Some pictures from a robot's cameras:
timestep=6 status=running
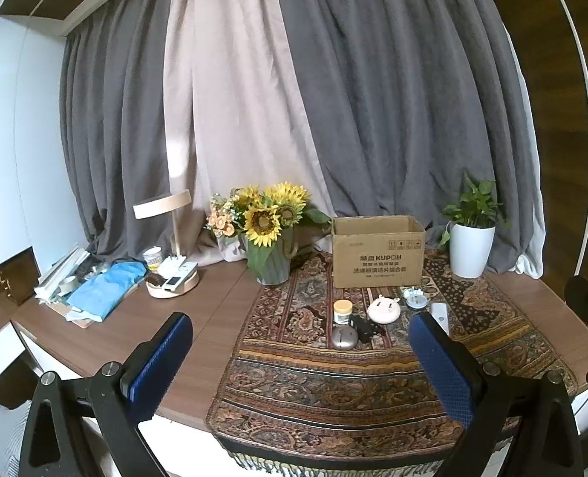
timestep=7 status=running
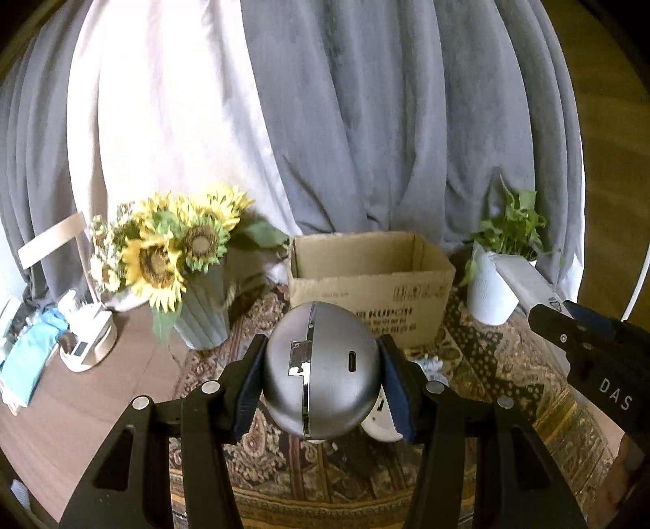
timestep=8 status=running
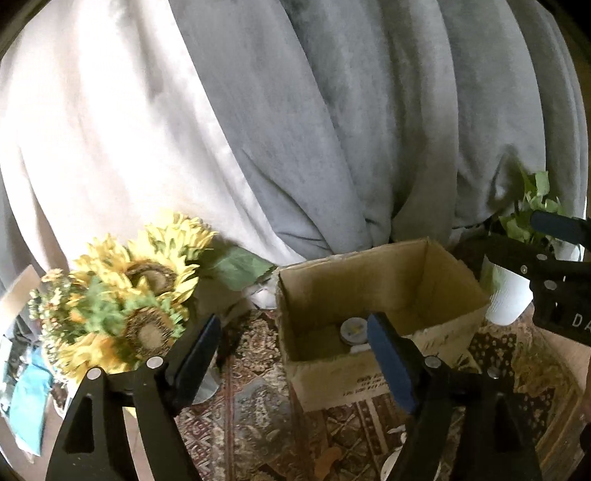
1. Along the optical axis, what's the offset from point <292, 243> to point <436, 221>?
Around -121 mm
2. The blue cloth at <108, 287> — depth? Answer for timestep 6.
Around 684 mm
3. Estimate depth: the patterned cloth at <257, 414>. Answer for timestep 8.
Around 258 mm
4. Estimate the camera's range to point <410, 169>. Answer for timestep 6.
Around 644 mm
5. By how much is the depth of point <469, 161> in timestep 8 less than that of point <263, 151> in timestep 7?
129 mm
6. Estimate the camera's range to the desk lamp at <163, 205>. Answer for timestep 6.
Around 608 mm
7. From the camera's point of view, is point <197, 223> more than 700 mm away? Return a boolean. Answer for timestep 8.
False
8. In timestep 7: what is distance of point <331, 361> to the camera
Around 89 mm
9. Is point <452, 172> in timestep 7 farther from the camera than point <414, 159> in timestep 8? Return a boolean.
True
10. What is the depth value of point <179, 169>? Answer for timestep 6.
Around 778 mm
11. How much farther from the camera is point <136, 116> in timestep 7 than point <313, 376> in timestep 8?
106 mm
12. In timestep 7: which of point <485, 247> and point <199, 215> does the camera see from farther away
Point <485, 247>
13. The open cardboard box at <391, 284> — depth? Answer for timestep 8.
Around 334 mm
